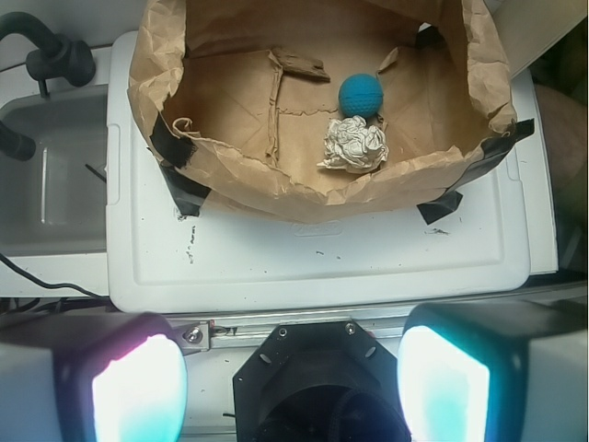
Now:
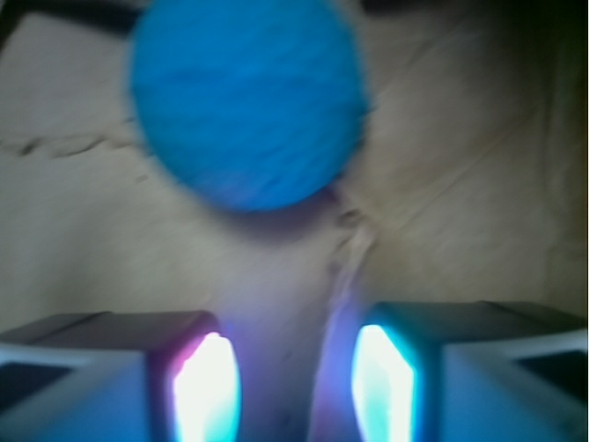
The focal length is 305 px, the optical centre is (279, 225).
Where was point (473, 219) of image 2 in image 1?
[410, 117]
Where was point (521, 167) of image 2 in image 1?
[421, 103]
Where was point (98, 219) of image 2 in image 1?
[321, 128]
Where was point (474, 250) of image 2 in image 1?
[412, 124]
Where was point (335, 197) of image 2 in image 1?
[376, 116]
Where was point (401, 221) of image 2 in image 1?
[393, 119]
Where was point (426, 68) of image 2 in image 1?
[394, 83]
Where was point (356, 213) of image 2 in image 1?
[382, 118]
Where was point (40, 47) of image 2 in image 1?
[295, 87]
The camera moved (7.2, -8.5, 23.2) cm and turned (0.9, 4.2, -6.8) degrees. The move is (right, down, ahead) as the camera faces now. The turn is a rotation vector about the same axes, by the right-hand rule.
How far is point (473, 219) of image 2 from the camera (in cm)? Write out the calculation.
Match in image 1: (410, 117)
Lens distortion: too large to triangulate
Depth ~ 6.9 cm
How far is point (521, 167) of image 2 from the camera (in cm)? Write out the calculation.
Match in image 1: (421, 103)
Lens distortion: too large to triangulate
Depth ~ 6.9 cm
